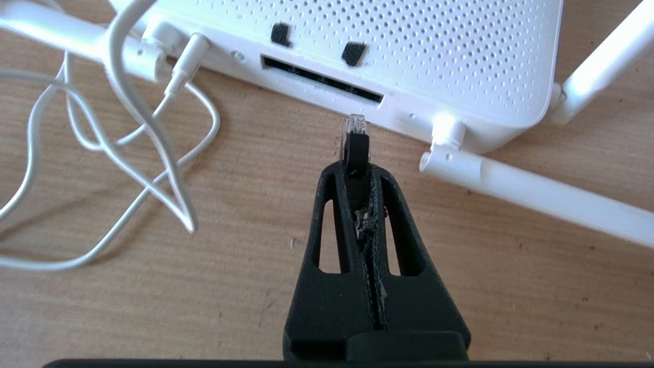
the point at x=277, y=351 z distance from camera	128mm.
3D dist the point at x=326, y=160 to the point at x=378, y=145	27mm.
estimated depth of the point at x=326, y=160	154mm.
the point at x=378, y=145 depth (from camera)	159mm.
